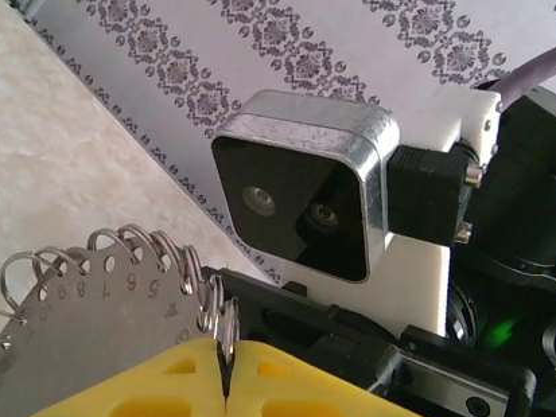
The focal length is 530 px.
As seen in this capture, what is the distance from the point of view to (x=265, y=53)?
0.675 meters

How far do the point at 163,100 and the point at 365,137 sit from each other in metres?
0.648

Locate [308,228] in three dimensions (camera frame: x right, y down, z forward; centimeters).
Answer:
(0.7, 0.5, 13.1)

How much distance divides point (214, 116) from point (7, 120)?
0.955ft

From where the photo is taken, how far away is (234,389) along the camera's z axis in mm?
75

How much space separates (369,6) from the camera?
2.078 feet

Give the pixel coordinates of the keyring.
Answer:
(90, 354)

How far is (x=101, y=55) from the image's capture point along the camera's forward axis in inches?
28.35

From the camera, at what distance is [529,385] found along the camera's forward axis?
0.463 ft

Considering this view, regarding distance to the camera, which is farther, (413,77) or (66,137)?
(413,77)

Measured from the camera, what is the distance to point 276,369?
3.26 inches

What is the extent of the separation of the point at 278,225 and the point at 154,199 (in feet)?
1.588

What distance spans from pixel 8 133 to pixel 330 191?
0.453m

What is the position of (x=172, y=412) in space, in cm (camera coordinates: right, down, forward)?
(-1.5, 2.8, 7.4)

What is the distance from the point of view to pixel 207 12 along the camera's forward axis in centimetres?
67.3

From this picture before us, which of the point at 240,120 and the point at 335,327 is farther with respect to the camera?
the point at 335,327

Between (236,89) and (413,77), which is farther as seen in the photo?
(236,89)

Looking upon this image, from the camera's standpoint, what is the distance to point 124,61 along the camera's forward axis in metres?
0.716
